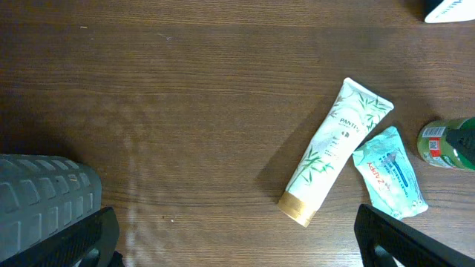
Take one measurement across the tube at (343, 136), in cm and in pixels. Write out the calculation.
Physical span ≈ 21.3 cm
Edges: (295, 220), (370, 91)
Span in pixels = sqrt((370 - 295)^2 + (220 - 91)^2) = 149 px
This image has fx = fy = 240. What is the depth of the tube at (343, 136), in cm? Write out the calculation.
Distance from the camera = focal length * physical span / span in pixels = 240 * 21.3 / 149 = 34.3 cm
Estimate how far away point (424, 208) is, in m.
0.324
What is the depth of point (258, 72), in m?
0.358
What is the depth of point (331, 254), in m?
0.350
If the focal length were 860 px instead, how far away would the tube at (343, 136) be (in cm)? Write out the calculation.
Distance from the camera = focal length * physical span / span in pixels = 860 * 21.3 / 149 = 122.9 cm
